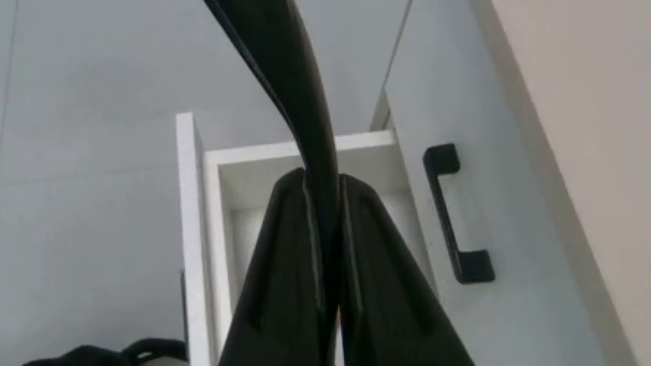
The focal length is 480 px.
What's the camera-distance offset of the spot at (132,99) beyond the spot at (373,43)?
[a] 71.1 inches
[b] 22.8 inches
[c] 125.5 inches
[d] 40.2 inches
b
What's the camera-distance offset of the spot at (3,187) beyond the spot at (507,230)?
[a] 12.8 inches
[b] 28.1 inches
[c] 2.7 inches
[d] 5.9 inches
b
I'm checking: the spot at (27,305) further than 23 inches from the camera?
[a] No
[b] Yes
b
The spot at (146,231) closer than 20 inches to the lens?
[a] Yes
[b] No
b
